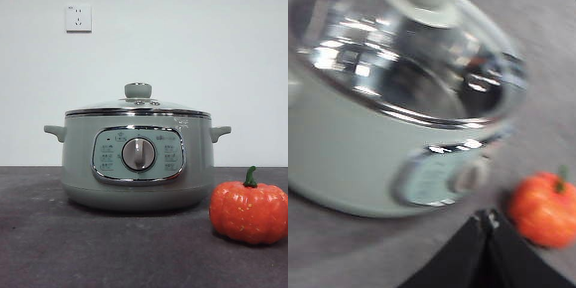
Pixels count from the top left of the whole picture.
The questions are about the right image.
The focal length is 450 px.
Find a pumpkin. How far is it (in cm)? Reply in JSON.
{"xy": [549, 210], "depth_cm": 45.8}
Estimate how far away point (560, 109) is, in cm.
71.4
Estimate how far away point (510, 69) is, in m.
0.453
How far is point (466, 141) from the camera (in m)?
0.353
